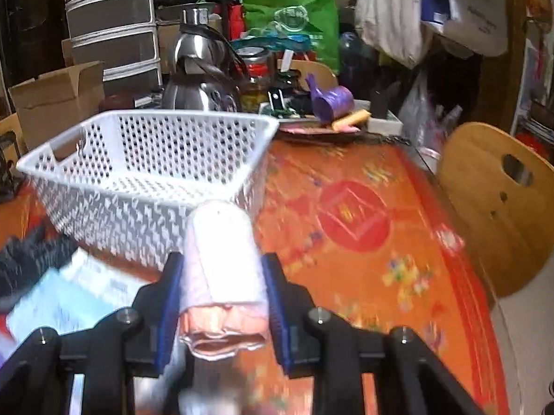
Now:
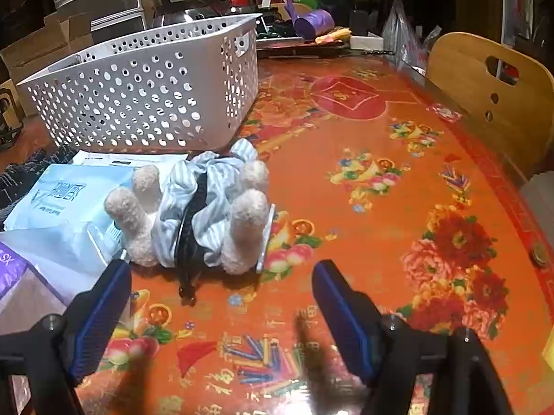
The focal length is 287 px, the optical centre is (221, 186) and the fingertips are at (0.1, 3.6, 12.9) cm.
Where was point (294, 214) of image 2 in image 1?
[271, 374]
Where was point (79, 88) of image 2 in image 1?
[80, 202]
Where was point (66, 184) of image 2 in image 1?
[65, 313]
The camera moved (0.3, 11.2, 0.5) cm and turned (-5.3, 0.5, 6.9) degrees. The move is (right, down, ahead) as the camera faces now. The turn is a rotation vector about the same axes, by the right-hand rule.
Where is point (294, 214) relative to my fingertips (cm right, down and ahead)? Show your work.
Same point in image 1: (271, 374)
Lens distortion: too large to triangulate
Depth by eye ≈ 20.9 cm
Right of the camera = (x - centre x) * depth / focal length = (294 - 221) * 20.9 / 287 = 5.3 cm
Down from the camera = (y - centre y) * depth / focal length = (214 - 186) * 20.9 / 287 = 2.0 cm
From the fingertips = (right, down, depth) - fingertips = (5.3, 2.0, 20.9) - (0.1, 3.6, 12.9) = (5.2, -1.6, 8.0) cm
Is that point where the fingertips would close? no
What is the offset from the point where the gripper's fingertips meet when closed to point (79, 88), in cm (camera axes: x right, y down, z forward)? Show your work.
Same point in image 1: (80, 202)
Lens distortion: too large to triangulate
Depth by eye ≈ 26.2 cm
Right of the camera ≈ -14.8 cm
Down from the camera ≈ -10.3 cm
From the fingertips = (right, down, depth) - fingertips = (-14.8, -10.3, 26.2) - (0.1, 3.6, 12.9) = (-14.9, -13.9, 13.3) cm
Is that point where the fingertips would close? no
